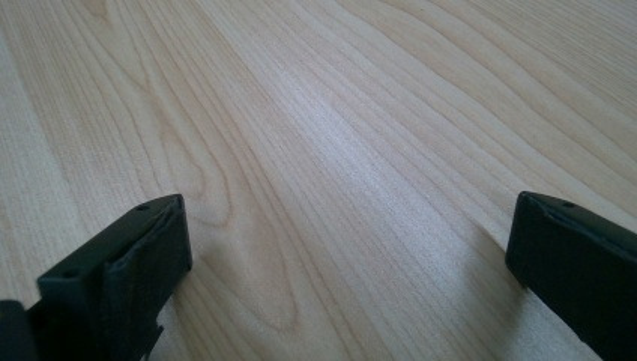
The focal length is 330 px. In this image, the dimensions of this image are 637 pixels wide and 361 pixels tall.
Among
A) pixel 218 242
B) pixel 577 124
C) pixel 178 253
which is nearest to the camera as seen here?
pixel 178 253

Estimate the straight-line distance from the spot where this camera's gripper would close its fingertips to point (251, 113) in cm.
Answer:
4.6

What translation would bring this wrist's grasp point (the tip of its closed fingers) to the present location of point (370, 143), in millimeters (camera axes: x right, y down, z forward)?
(9, -19, 1)

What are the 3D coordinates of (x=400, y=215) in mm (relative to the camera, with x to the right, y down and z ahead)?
(26, 11, 101)

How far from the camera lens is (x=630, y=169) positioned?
10.9 cm

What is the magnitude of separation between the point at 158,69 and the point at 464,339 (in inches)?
5.55

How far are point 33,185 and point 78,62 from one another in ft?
0.18

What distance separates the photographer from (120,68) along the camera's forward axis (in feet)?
0.43

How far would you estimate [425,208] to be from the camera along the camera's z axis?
0.10 m

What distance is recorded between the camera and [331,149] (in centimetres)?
11.3

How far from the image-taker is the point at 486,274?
3.67 inches

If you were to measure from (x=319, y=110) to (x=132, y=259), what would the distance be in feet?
0.27

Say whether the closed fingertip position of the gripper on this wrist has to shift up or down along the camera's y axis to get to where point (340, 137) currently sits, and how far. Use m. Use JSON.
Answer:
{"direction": "up", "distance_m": 0.021}

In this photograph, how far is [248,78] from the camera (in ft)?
0.42

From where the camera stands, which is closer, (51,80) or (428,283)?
(428,283)

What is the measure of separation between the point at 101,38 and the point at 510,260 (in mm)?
176

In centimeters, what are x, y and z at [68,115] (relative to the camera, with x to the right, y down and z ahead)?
(-9.2, -2.4, 12.0)

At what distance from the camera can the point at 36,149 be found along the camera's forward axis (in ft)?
0.37

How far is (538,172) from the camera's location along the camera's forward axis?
0.11 meters

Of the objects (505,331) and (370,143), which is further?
(370,143)

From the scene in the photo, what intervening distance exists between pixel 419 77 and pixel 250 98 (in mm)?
67

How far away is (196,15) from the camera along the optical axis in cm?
14.5

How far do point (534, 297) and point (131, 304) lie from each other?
0.327 ft

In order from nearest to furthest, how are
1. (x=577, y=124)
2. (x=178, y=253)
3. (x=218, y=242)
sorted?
1. (x=178, y=253)
2. (x=218, y=242)
3. (x=577, y=124)

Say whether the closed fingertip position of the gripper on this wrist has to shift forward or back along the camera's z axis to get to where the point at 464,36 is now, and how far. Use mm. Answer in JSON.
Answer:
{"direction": "forward", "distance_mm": 27}

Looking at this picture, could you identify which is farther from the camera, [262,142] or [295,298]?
[262,142]

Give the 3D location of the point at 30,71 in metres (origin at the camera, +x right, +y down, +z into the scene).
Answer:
(-0.115, -0.044, 0.130)
